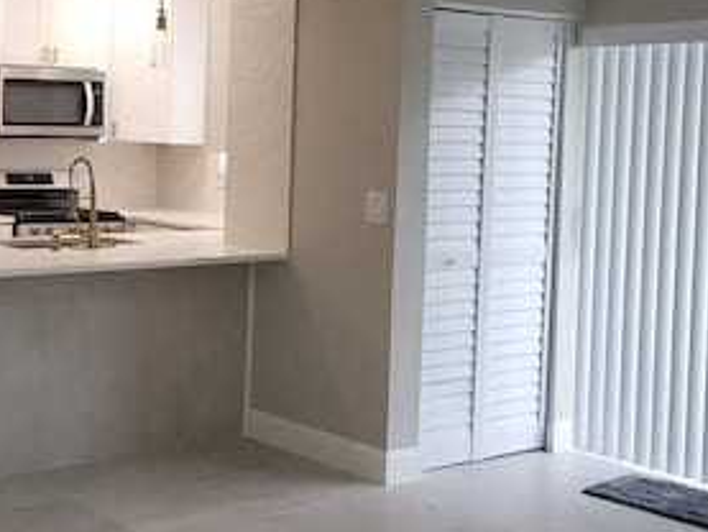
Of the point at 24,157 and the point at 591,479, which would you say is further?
the point at 24,157

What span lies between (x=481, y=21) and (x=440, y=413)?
5.54ft

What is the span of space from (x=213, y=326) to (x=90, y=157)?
2.84m

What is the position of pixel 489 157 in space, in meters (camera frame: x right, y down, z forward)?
(0.58, -0.47, 5.63)

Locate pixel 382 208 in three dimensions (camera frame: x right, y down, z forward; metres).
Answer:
(0.11, -0.24, 5.28)

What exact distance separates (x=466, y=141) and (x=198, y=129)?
248cm

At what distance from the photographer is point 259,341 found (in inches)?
231

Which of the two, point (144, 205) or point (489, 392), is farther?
point (144, 205)

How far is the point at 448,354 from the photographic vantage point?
5.63 m

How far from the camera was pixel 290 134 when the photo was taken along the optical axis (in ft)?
18.5

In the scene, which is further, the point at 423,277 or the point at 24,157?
the point at 24,157

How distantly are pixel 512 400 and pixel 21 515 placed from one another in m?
2.35

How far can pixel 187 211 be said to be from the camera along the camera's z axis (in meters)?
8.32

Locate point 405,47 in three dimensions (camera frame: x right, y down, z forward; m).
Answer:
(0.20, -0.88, 5.17)

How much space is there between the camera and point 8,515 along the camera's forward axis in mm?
4628

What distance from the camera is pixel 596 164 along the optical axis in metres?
5.93

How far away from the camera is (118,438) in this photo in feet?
18.0

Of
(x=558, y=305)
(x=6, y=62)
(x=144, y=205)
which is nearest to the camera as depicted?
(x=558, y=305)

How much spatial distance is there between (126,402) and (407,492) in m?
1.26

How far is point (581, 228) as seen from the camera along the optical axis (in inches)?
237

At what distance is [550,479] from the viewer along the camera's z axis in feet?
18.4

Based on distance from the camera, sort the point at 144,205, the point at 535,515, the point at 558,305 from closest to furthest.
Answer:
the point at 535,515 → the point at 558,305 → the point at 144,205

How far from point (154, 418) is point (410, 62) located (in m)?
1.91
